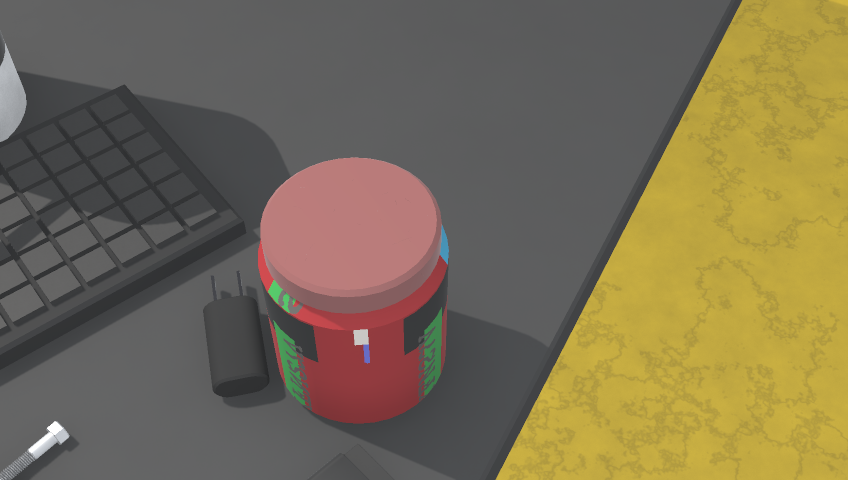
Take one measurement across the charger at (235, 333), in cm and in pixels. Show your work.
True size ≈ 2.6 cm
Opposite edges: (206, 338), (261, 329)
Apparent size = sqrt((261 - 206)^2 + (338 - 329)^2) = 56 px
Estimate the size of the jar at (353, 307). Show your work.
True size ≈ 11.9 cm
Opposite edges: (353, 158), (353, 422)
Apparent size = 422 - 158 = 264 px
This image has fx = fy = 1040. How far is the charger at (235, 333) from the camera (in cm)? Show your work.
Distance = focal length * true size / apparent size = 1040 * 2.6 / 56 = 48.3 cm
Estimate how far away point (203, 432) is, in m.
0.473
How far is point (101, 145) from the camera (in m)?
0.563
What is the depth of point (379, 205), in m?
0.426
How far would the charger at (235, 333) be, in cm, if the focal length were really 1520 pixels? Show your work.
Distance = focal length * true size / apparent size = 1520 * 2.6 / 56 = 70.6 cm
